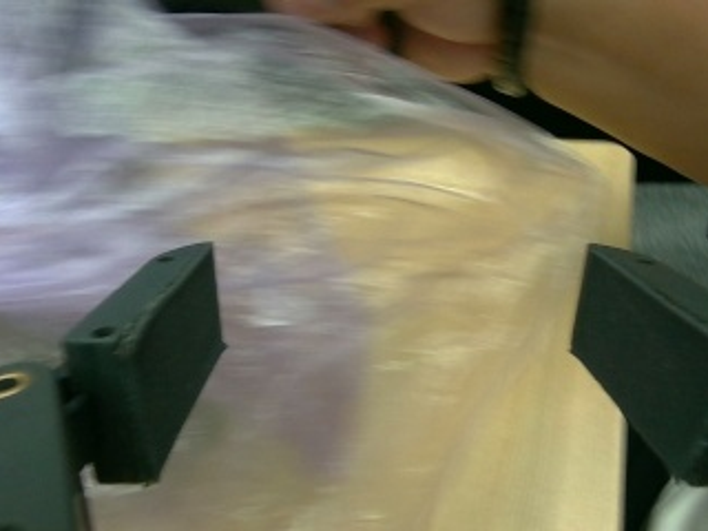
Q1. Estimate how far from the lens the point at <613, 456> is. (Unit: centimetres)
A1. 24.5 centimetres

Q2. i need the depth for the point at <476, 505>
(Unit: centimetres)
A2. 24.1 centimetres

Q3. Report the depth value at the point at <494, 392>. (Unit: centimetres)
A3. 27.7 centimetres

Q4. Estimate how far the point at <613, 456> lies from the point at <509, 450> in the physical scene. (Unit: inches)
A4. 2.0 inches

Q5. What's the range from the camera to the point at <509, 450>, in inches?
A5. 10.1 inches

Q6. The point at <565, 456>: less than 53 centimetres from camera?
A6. yes

